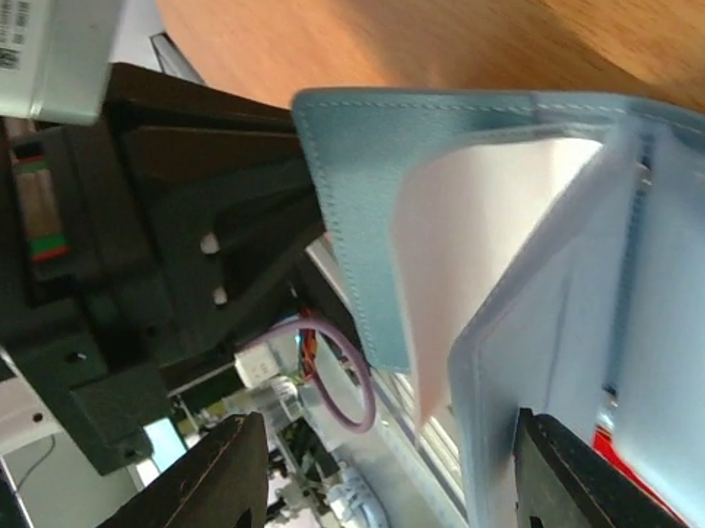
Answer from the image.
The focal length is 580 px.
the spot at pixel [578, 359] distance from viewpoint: 0.114m
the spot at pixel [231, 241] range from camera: 0.168m
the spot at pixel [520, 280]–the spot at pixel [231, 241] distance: 0.103m
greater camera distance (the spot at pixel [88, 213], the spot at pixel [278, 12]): the spot at pixel [278, 12]
